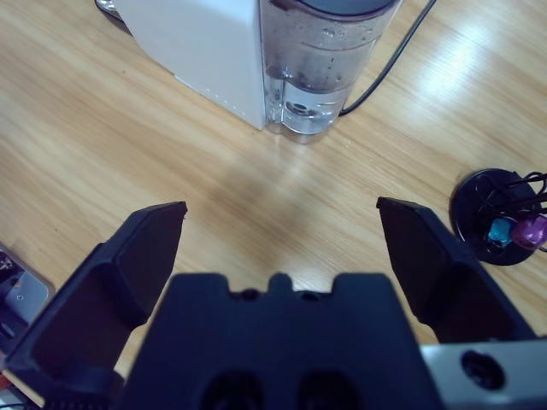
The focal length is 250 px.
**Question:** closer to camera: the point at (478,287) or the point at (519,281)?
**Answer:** the point at (478,287)

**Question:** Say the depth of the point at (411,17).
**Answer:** about 0.32m

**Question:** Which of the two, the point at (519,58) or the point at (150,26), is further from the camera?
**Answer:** the point at (519,58)

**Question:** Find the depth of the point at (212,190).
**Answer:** about 0.29m

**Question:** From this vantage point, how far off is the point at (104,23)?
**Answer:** about 0.31m

